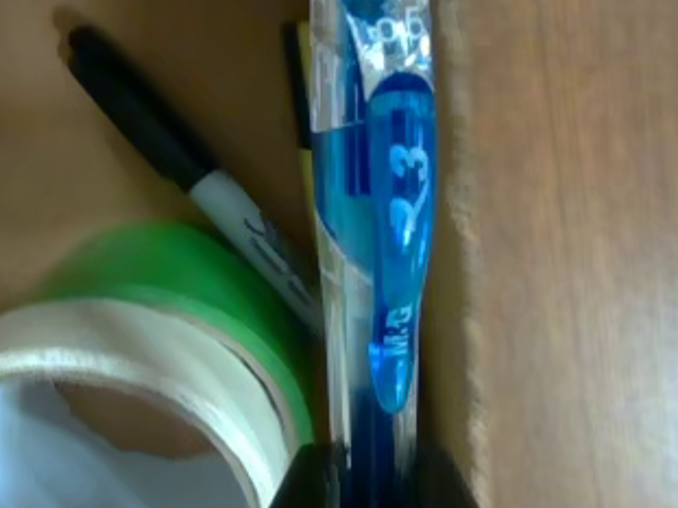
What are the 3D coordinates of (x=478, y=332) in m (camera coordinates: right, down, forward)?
(0.046, 0.025, 0.228)

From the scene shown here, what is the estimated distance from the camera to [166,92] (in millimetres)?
198

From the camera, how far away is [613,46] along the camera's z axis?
0.197 m

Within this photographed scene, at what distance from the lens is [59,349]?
0.144 meters

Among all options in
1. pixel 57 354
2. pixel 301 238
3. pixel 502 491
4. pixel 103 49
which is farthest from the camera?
pixel 502 491

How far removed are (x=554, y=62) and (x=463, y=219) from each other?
53 millimetres

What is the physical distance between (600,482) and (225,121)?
0.594 ft

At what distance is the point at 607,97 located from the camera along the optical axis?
20.2 cm

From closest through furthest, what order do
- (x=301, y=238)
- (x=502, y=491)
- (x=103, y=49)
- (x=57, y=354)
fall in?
1. (x=57, y=354)
2. (x=103, y=49)
3. (x=301, y=238)
4. (x=502, y=491)

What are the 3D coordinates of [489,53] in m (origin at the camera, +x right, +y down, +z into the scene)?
(0.043, -0.057, 0.197)

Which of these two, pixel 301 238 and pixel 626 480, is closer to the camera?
pixel 301 238

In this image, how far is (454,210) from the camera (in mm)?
213

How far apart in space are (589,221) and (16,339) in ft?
0.528

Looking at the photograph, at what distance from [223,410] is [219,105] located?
0.087 meters

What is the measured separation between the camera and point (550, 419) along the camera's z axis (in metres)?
0.241

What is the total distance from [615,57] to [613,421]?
0.125m

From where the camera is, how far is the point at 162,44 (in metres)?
0.193

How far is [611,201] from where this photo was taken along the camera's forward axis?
214mm

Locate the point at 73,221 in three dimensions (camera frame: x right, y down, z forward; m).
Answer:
(-0.077, -0.010, 0.210)

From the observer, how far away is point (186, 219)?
210 mm

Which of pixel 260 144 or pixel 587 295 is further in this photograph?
pixel 587 295

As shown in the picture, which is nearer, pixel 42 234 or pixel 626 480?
pixel 42 234
